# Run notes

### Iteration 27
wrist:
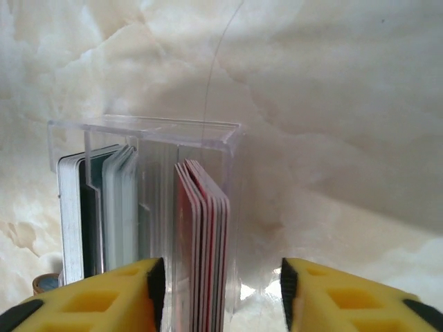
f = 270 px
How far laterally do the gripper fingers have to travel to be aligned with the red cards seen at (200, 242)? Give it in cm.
About 0.8 cm left, I think.

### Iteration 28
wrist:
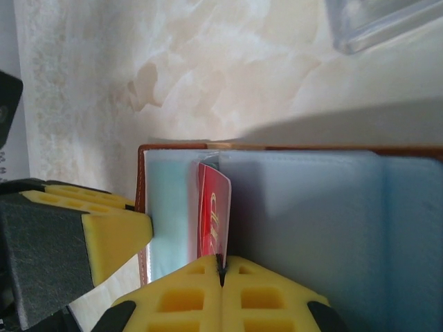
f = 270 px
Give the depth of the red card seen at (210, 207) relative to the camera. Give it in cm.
I'd say 10.8 cm.

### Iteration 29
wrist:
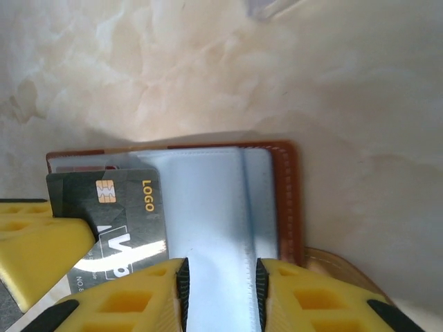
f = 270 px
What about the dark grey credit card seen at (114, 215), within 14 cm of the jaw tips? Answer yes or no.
Yes

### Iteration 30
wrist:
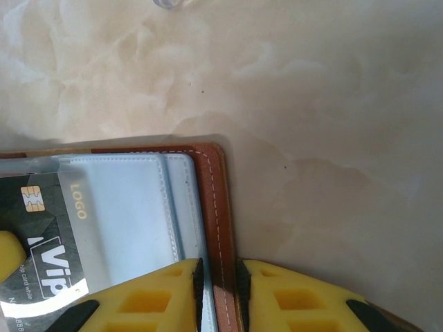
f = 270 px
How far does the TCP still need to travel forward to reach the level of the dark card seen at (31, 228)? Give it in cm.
Around 2.7 cm to go.
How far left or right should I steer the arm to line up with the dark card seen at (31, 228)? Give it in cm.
Something like 8.4 cm left.

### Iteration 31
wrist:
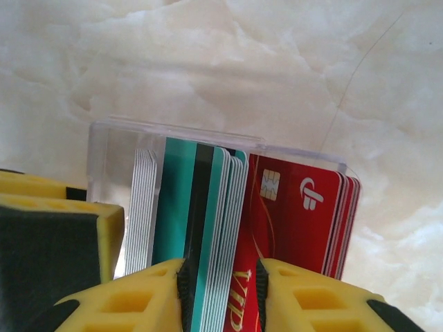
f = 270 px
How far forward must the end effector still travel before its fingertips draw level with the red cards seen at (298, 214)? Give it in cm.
Close to 1.1 cm.
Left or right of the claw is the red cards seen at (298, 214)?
I'd say right.
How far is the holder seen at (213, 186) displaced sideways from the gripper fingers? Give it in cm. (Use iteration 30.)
That's 0.3 cm left.
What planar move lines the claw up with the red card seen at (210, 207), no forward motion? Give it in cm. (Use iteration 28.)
Move the gripper 0.5 cm left and 1.1 cm up.
